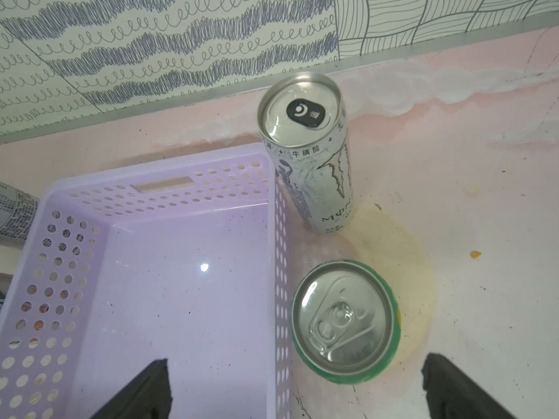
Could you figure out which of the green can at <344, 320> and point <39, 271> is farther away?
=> Point <39, 271> is deeper.
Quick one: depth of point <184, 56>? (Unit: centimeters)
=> That's 40.2 centimeters.
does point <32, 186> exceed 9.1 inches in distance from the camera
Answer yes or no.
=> yes
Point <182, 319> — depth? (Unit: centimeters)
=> 29.1 centimeters or so.
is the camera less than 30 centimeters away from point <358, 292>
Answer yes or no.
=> yes
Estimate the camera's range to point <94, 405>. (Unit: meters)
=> It's roughly 0.281 meters from the lens.
